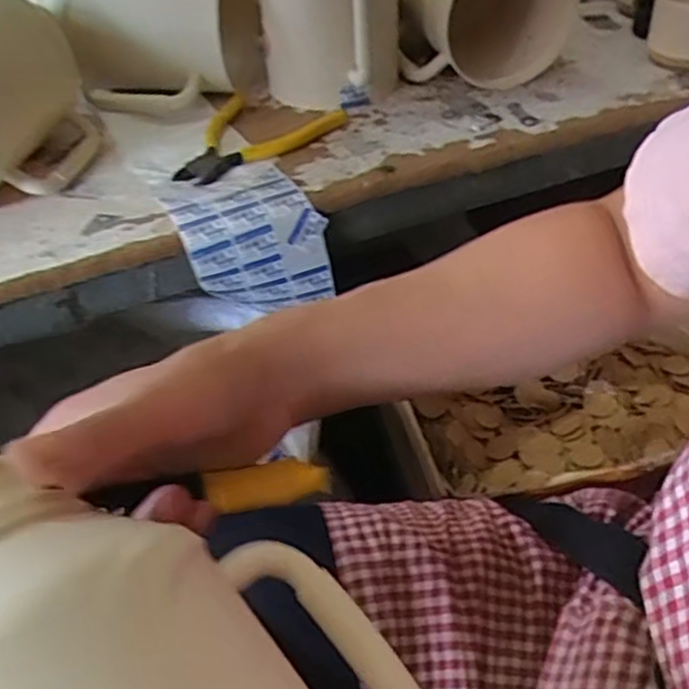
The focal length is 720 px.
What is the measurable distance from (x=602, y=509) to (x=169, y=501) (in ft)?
1.01

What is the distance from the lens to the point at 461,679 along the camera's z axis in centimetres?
38.2

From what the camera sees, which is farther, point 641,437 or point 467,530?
point 641,437

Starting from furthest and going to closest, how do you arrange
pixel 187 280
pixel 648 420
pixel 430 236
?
1. pixel 648 420
2. pixel 430 236
3. pixel 187 280

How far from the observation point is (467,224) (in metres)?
0.65

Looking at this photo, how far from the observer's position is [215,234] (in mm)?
551

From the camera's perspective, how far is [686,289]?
0.34 metres

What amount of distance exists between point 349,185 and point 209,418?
356mm

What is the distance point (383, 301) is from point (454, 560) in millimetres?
172

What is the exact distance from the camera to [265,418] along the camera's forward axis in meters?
0.31

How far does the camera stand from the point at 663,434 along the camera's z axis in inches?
27.45

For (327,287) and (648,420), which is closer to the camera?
(327,287)

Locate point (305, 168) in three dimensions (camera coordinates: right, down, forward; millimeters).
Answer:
(-34, -152, 618)

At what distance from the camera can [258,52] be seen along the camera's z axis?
814 mm

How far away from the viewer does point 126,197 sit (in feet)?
1.96

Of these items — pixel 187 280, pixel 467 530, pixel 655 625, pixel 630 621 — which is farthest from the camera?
pixel 187 280

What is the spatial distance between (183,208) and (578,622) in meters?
0.41

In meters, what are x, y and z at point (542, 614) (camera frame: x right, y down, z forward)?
(0.117, 0.159, 0.423)

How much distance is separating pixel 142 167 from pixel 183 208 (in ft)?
0.30

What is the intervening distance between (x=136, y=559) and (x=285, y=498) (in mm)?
121

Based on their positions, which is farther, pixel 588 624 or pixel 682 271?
pixel 588 624

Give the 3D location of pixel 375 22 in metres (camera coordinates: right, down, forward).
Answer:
(0.028, -0.289, 0.642)

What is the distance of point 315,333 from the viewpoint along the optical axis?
326 mm
